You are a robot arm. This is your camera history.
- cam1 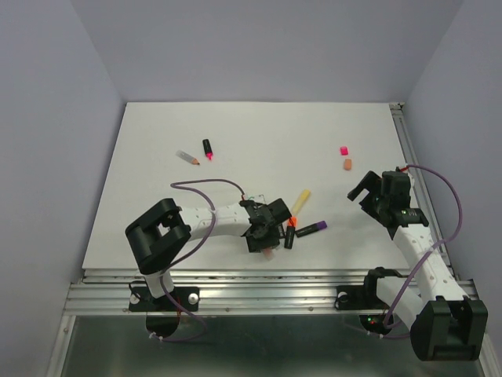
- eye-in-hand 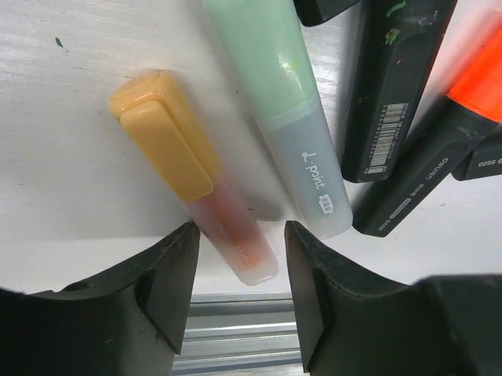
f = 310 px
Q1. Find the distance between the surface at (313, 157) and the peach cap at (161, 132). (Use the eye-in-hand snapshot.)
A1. About 57 mm.

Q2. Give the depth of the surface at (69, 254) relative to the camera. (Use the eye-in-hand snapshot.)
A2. 146 mm or so.

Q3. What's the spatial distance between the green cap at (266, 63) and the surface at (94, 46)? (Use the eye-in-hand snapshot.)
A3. Close to 53 mm.

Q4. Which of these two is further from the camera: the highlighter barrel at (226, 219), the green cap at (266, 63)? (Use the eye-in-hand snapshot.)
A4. That would be the highlighter barrel.

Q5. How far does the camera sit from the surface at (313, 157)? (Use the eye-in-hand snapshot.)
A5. 118 mm, roughly.

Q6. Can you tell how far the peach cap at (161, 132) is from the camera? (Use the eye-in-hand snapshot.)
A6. I'd estimate 96 mm.

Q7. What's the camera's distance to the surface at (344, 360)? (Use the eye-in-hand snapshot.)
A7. I'd estimate 63 mm.

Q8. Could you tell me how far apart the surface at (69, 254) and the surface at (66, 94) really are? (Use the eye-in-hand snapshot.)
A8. Close to 82 mm.

